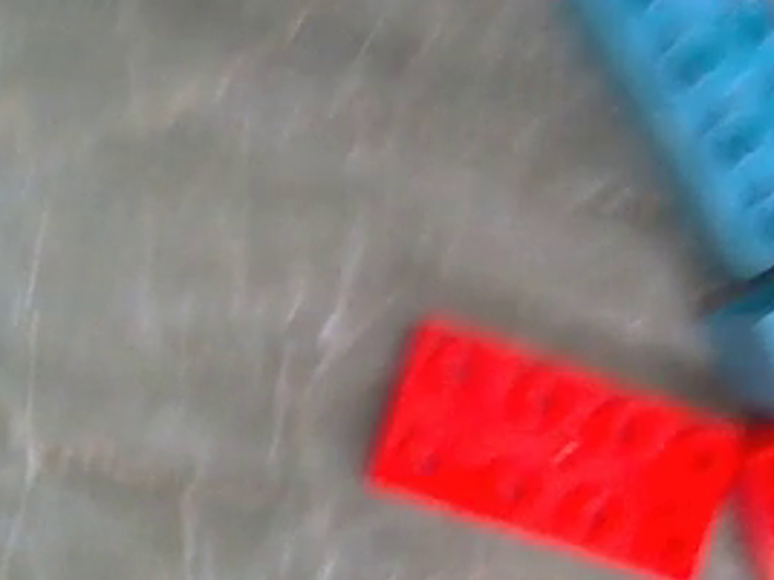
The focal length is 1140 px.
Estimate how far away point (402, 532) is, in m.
0.218
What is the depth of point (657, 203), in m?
0.226
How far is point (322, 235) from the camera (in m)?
0.212
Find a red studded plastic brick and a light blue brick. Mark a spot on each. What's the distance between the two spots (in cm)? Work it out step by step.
Red studded plastic brick: at (509, 437), depth: about 20.4 cm
Light blue brick: at (688, 18), depth: about 20.6 cm
Gap across the image: about 8.3 cm
Depth gap = 20.6 - 20.4 = 0.2 cm
Distance = sqrt(gap across the image^2 + depth gap^2) = sqrt(8.3^2 + 0.2^2) = 8.3 cm
